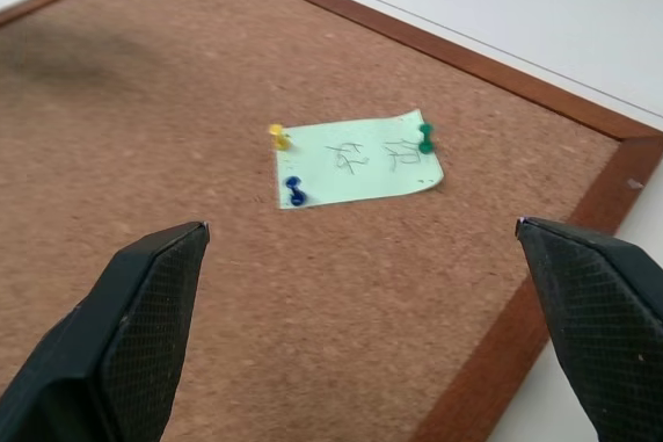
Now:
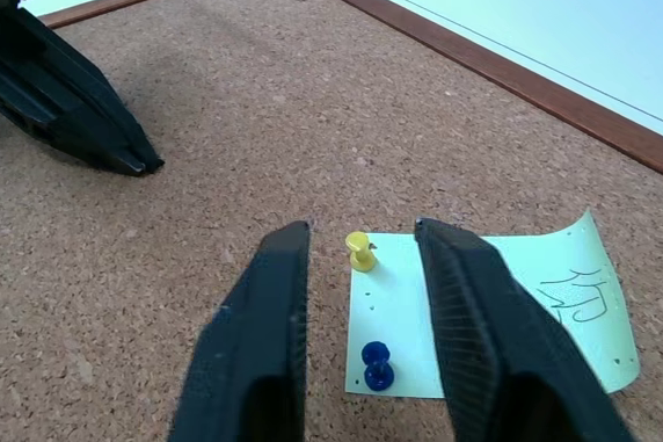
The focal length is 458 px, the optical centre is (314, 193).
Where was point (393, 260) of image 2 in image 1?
[301, 141]
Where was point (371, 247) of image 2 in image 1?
[287, 136]
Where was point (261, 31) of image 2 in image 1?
[187, 6]
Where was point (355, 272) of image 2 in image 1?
[278, 151]
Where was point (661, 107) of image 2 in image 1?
[469, 29]
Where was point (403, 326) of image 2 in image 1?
[310, 173]
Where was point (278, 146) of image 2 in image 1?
[216, 86]
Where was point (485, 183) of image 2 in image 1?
[355, 90]
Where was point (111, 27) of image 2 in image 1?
[62, 14]
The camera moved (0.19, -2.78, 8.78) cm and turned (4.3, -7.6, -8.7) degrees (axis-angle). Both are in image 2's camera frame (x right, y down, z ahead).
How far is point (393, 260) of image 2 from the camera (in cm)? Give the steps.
Match in image 1: (301, 141)
Lens distortion: small
Without the rotation = (301, 141) rotated by (-4.3, 7.6, 8.7) degrees = (367, 179)
Disparity in y = 179 - 260 = -81 px
Pixels from centre = 179 - 193 = -14 px
Depth = (focal length * move down - pixels from centre * move ahead) / disparity = (458 * (-2.78) - (-14) * 8.78) / (-81) = (-1273.24 - (-122.92)) / (-81) = -1150.32 / (-81) = 14.2 cm
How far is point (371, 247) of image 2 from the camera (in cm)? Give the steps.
Match in image 1: (287, 136)
Lens distortion: small
Without the rotation = (287, 136) rotated by (-4.3, 7.6, 8.7) degrees = (354, 172)
Disparity in y = 172 - 247 = -75 px
Pixels from centre = 172 - 193 = -21 px
Depth = (focal length * move down - pixels from centre * move ahead) / disparity = (458 * (-2.78) - (-21) * 8.78) / (-75) = (-1273.24 - (-184.38)) / (-75) = -1088.86 / (-75) = 14.5 cm
